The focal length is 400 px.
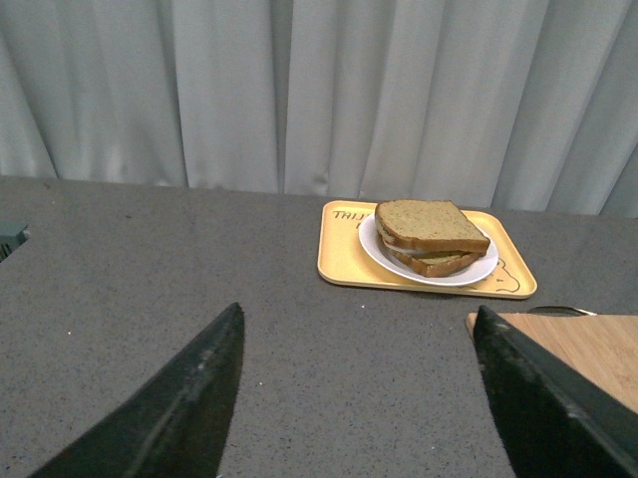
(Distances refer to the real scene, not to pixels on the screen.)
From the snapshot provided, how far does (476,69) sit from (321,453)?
591 mm

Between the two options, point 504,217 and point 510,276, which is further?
point 504,217

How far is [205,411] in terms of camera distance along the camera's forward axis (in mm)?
75

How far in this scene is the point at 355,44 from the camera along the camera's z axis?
1.991 ft

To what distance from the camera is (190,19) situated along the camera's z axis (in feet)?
1.948

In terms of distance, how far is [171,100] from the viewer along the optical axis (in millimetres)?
683

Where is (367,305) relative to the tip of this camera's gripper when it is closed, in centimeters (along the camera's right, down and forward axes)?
(5.3, 5.9, 41.2)

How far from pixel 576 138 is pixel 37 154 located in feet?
3.238

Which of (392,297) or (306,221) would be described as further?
(306,221)

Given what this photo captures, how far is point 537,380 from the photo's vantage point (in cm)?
7.3

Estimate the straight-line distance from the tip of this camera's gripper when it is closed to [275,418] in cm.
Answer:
30.7

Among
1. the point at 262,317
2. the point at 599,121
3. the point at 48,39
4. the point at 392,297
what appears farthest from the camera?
the point at 599,121

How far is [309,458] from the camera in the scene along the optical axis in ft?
1.112

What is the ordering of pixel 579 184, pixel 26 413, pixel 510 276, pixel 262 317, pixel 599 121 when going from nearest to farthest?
pixel 26 413
pixel 262 317
pixel 510 276
pixel 599 121
pixel 579 184

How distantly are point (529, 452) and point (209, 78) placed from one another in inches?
26.93

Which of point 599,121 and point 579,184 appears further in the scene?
point 579,184

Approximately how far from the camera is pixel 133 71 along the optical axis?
63.8cm

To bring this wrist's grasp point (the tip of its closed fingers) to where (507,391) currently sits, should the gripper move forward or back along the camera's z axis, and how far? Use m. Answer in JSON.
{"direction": "back", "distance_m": 0.020}

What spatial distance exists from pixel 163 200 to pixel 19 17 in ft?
1.137

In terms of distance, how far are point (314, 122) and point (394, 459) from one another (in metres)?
0.522

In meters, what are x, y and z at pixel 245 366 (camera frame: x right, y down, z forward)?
(-0.077, 0.128, 0.418)

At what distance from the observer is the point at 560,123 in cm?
67.2

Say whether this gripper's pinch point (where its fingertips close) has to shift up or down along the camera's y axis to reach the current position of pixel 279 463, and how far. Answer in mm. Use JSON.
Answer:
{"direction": "down", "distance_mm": 167}

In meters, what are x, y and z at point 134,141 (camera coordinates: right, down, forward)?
(-0.332, -0.186, 0.712)

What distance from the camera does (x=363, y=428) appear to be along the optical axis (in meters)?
0.361

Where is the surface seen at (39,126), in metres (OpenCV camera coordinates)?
(-0.509, -0.216, 0.719)

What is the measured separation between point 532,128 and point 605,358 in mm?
419
